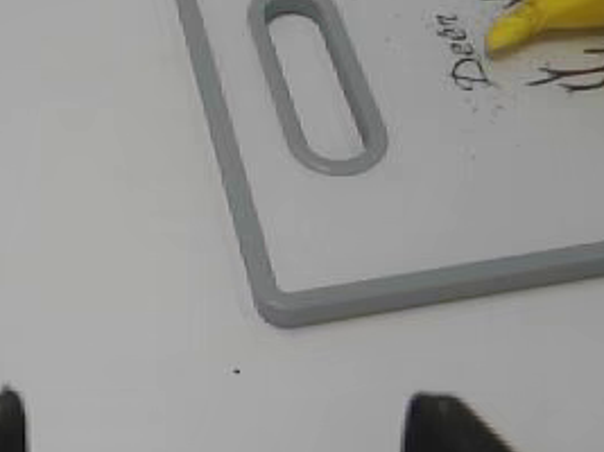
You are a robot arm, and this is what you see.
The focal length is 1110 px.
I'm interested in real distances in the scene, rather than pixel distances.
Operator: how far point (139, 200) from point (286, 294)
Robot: Roughly 7.4 cm.
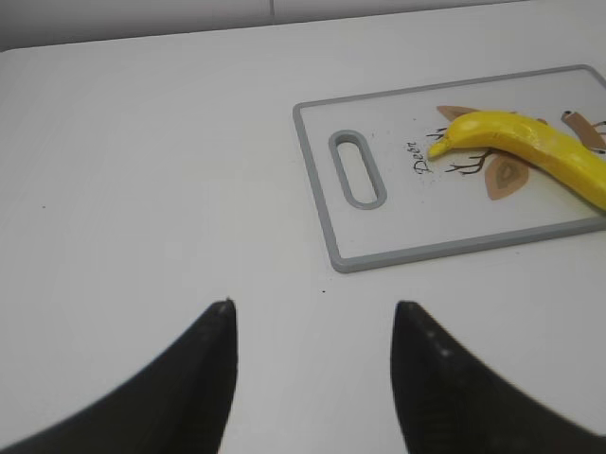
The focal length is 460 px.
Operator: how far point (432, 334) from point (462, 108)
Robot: Roughly 46.4 cm.
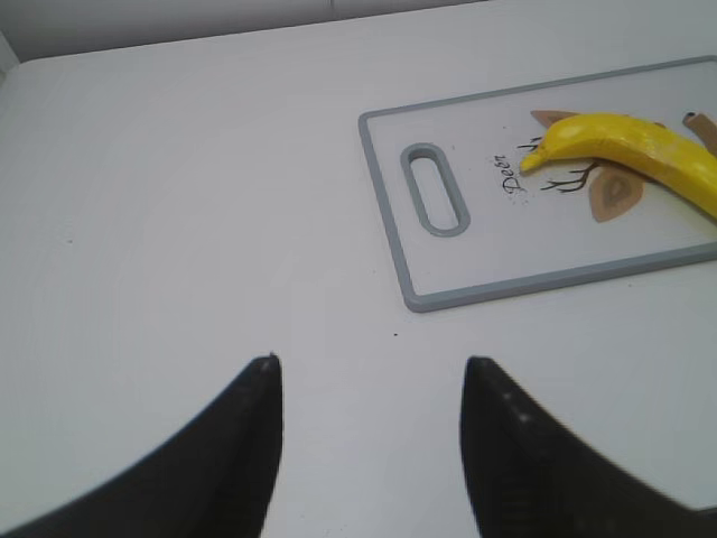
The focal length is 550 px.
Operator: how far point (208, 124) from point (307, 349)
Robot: Roughly 27.7 cm.
